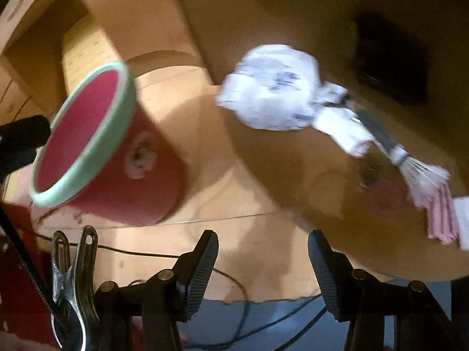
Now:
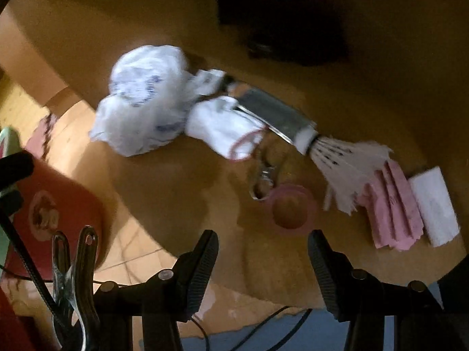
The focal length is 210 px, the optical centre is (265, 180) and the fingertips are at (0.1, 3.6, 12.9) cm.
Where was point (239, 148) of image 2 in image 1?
[357, 149]
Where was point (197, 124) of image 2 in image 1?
[326, 123]
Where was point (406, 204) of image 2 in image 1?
[451, 212]
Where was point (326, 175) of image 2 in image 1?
[408, 181]
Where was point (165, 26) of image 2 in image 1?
[302, 35]
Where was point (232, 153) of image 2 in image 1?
[352, 151]
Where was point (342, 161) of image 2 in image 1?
[421, 174]
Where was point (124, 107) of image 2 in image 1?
[261, 88]
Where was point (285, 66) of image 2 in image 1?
[383, 97]
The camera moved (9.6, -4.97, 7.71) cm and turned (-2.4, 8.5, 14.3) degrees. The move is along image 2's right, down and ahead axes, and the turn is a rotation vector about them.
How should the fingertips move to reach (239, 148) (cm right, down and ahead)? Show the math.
Match in image 1: (357, 149)
Lens distortion: too large to triangulate
Depth ≈ 21.1 cm
Right of the camera = (x − centre x) × depth ÷ focal length = (239 − 265) × 21.1 ÷ 210 = -2.6 cm
Down from the camera = (y − centre y) × depth ÷ focal length = (148 − 180) × 21.1 ÷ 210 = -3.2 cm
From the fingertips = (right, down, depth) − fingertips = (-2.6, -3.2, 21.1) − (0.1, 3.6, 12.9) = (-2.7, -6.8, 8.2) cm
Would the fingertips close on that exact spot? no
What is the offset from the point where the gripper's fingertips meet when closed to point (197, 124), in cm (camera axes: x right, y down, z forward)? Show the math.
Match in image 1: (326, 123)
Lens distortion: too large to triangulate
Depth ≈ 21.7 cm
Right of the camera ≈ -7.5 cm
Down from the camera ≈ -6.1 cm
From the fingertips = (right, down, depth) − fingertips = (-7.5, -6.1, 21.7) − (0.1, 3.6, 12.9) = (-7.6, -9.7, 8.8) cm
Would the fingertips close on that exact spot? no
